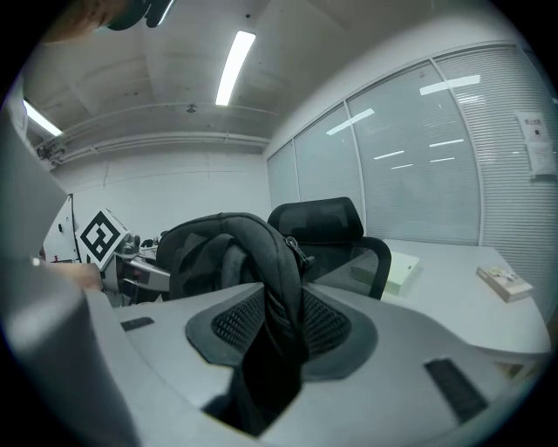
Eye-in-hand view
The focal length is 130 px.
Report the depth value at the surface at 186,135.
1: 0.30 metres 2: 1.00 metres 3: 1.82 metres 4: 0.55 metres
3: 1.82 metres
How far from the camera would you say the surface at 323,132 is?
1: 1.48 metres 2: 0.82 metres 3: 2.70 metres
1: 1.48 metres
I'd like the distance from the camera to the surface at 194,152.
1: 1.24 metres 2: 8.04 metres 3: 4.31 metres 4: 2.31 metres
4: 2.31 metres
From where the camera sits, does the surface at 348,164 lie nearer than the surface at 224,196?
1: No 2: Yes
2: Yes
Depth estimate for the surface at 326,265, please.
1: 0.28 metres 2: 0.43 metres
2: 0.43 metres
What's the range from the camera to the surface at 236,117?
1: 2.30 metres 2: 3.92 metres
1: 2.30 metres
